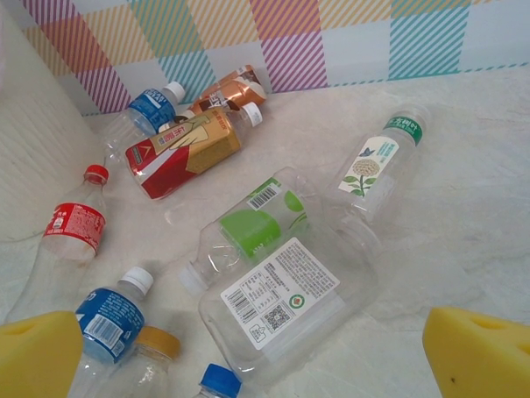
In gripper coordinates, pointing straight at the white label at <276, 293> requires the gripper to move down.
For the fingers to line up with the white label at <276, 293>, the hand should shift 2.3 cm to the right.
